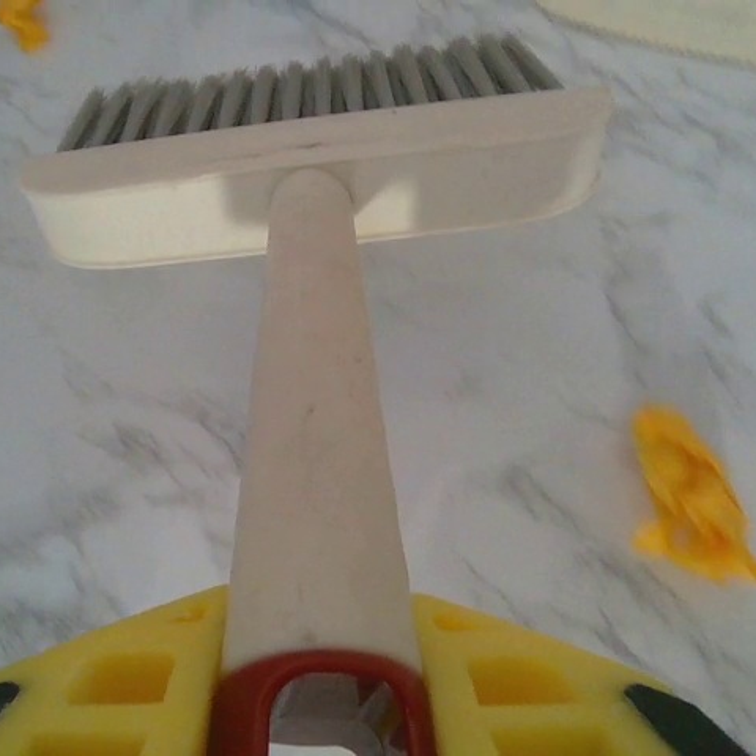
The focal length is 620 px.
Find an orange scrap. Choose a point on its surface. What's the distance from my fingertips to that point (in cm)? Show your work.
Where the fingertips would meet: at (324, 622), depth ~ 9.3 cm
Orange scrap: at (692, 500), depth ~ 18.4 cm
Forward = object depth - fingertip depth = 18.4 - 9.3 = 9.1 cm
Right of the fingertips ~ 11.1 cm
Down from the fingertips ~ -0.1 cm
Distance = sqrt(forward**2 + right**2 + down**2) = sqrt(9.1**2 + 11.1**2 + (-0.1)**2) = 14.4 cm
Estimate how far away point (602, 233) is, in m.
0.259
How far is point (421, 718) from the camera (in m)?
0.065
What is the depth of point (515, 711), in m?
0.061
